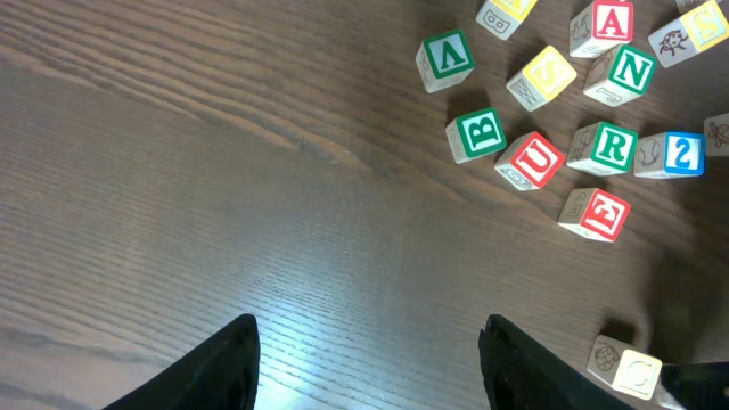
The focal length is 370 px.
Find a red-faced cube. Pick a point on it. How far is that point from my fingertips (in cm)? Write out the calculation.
Where the fingertips would meet: pixel (363, 336), depth ≈ 9.5 cm
Red-faced cube: pixel (530, 163), depth ≈ 25.9 cm
Ahead = object depth − fingertip depth = 25.9 − 9.5 = 16.4 cm
Right of the fingertips ≈ 11.5 cm
Down from the fingertips ≈ -6.3 cm
Straight-line distance = √(ahead² + right² + down²) = √(16.4² + 11.5² + (-6.3)²) = 21.0 cm
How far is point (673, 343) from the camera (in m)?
0.29
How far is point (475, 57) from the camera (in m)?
0.29
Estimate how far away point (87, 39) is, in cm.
27.8
